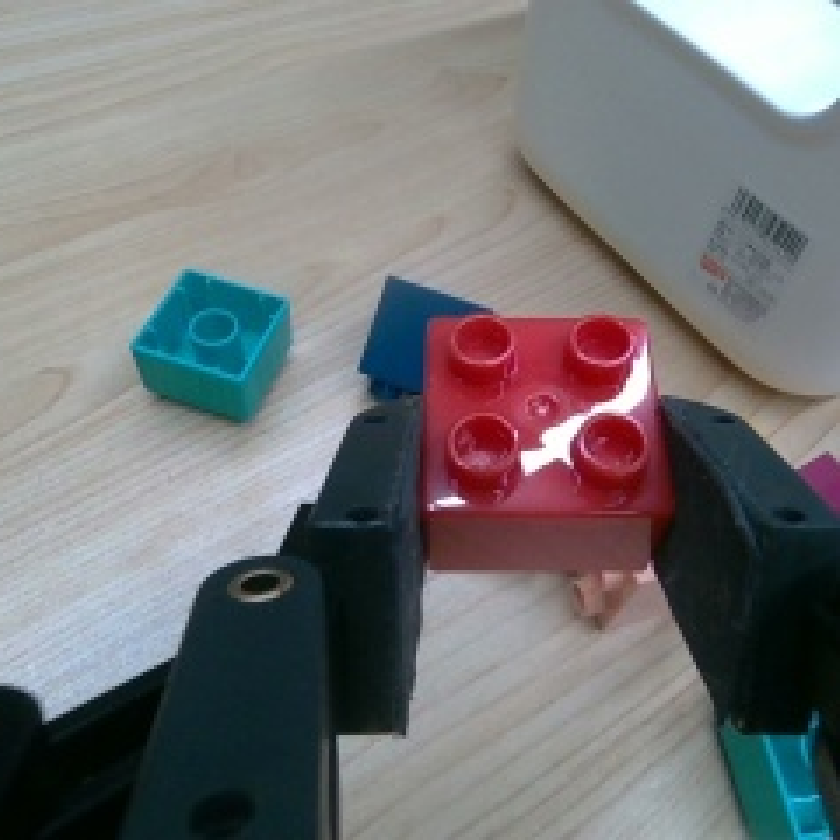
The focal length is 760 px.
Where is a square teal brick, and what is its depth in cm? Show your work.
Position in the image: (211, 348)
Edges: (191, 405), (231, 286)
Size in pixels = sqrt((231 - 191)**2 + (405 - 286)**2) = 126 px
Actual size ~ 3.6 cm
Distance = focal length * actual size / size in pixels = 760 * 3.6 / 126 = 21.7 cm
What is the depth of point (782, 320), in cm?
21.5
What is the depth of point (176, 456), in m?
0.21
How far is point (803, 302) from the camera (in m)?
0.21
